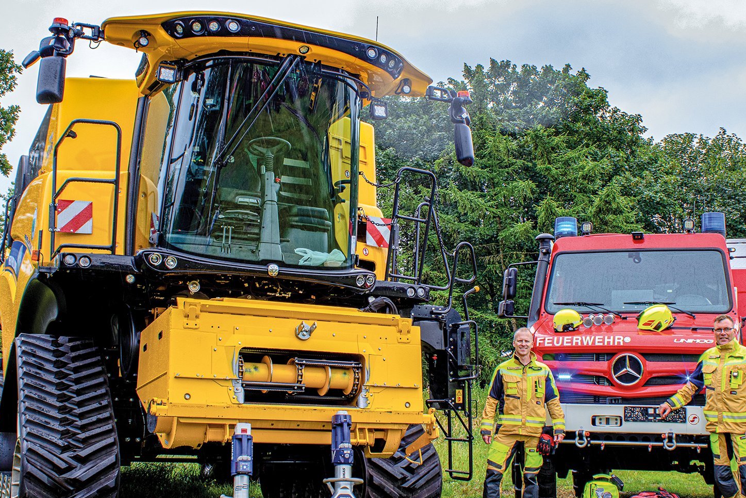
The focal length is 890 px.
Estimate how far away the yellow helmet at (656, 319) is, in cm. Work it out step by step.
Opposite edges: (637, 318), (674, 318)
Actual size ≈ 33.4 cm
Size in the image = 674 − 637 = 37 px
Depth = focal length × actual size ÷ size in the image = 890 × 33.4 ÷ 37 = 803.4 cm
